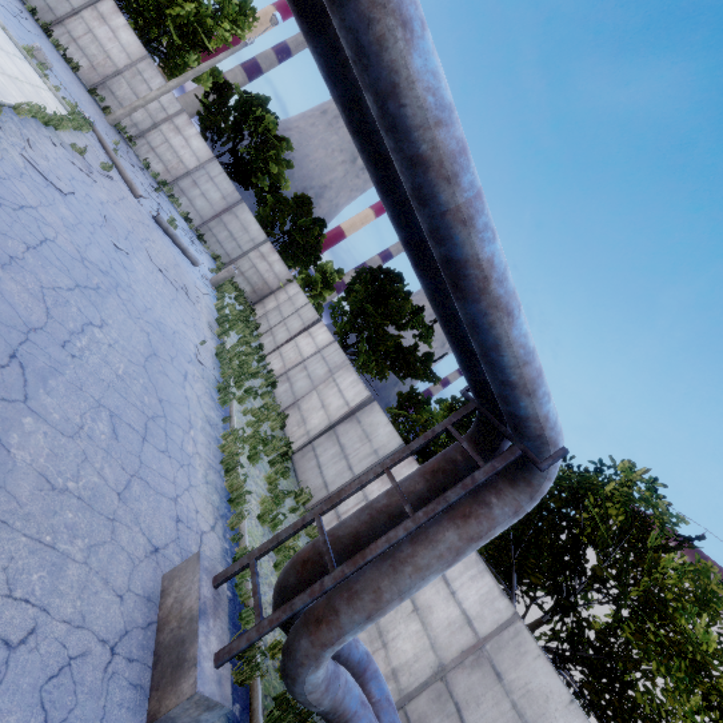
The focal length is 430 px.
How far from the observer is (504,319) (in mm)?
3926

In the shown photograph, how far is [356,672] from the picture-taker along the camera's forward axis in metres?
7.05

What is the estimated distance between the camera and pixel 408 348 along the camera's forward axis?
77.4ft

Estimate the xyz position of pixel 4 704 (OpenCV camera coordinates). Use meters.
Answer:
(-2.73, 2.62, 3.50)

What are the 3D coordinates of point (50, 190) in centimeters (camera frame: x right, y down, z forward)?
(-732, -406, 1015)

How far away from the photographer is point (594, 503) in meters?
11.8

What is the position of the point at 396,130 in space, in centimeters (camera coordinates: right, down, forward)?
(26, -170, 305)

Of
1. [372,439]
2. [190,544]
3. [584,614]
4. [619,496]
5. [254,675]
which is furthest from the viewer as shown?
[584,614]

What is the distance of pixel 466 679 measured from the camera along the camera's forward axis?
27.1 ft

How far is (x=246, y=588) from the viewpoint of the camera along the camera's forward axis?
7.37 m

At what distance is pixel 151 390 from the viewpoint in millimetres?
8867

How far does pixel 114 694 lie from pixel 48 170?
1165cm

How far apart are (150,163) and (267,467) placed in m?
21.3

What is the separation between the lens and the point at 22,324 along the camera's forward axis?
6331mm

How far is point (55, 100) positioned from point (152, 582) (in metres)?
17.7

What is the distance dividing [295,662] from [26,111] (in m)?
13.9

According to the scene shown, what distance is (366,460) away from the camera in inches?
548

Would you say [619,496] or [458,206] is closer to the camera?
[458,206]

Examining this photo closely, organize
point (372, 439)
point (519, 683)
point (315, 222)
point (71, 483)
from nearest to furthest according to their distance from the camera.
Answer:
point (71, 483), point (519, 683), point (372, 439), point (315, 222)

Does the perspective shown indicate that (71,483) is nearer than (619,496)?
Yes

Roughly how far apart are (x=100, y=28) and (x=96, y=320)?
2305 cm

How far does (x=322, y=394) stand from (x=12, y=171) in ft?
38.5

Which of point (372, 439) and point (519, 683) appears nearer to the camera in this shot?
point (519, 683)
